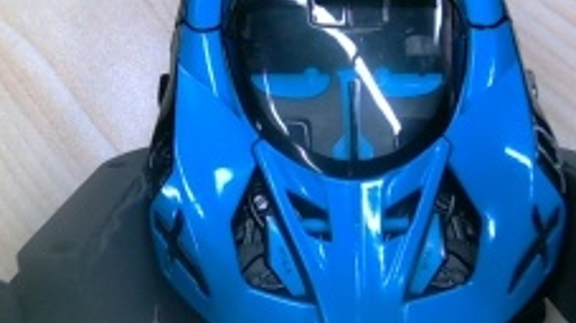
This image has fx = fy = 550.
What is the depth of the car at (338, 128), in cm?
8.1
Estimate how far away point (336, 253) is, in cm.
7.4
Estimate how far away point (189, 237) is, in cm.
7.5
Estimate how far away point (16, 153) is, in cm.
11.8
